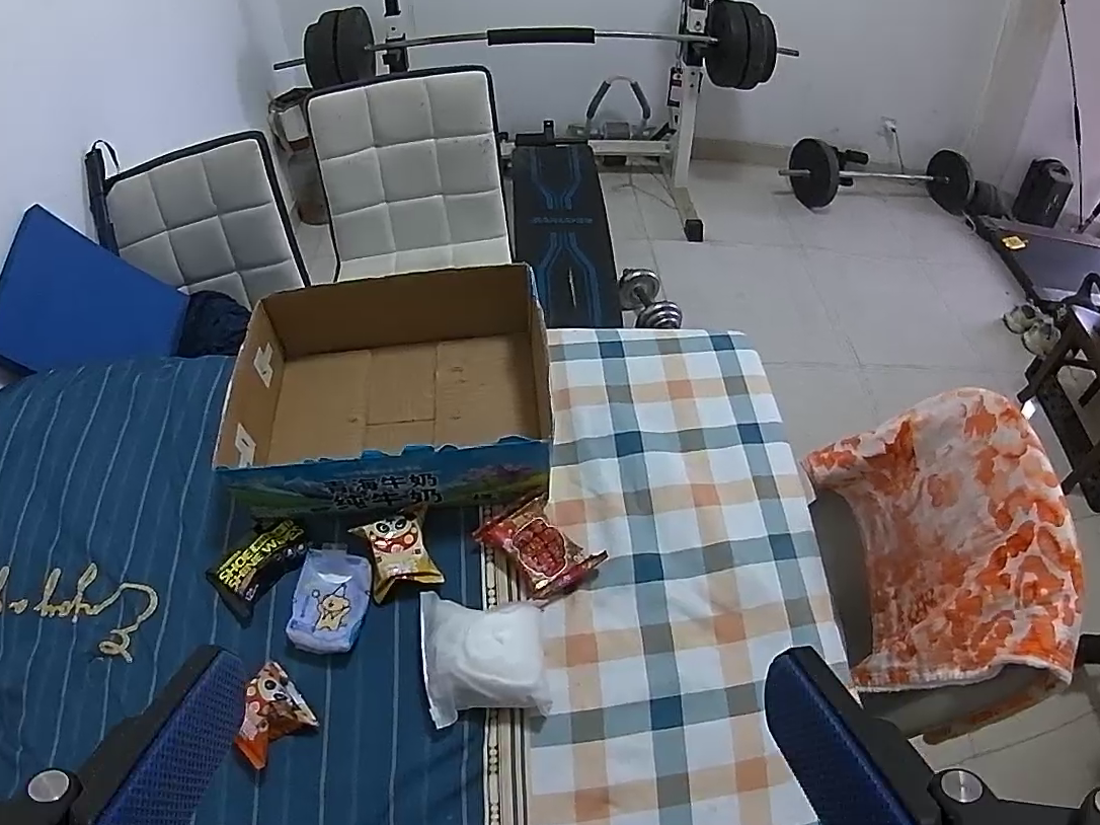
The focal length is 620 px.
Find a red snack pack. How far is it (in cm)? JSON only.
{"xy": [551, 563], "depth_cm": 61.3}
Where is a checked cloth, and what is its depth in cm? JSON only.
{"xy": [663, 814], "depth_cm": 49.4}
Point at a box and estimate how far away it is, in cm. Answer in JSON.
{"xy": [377, 393], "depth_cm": 75.4}
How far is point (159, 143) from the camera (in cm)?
126.5
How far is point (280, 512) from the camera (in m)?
0.663
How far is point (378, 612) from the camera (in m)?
0.608
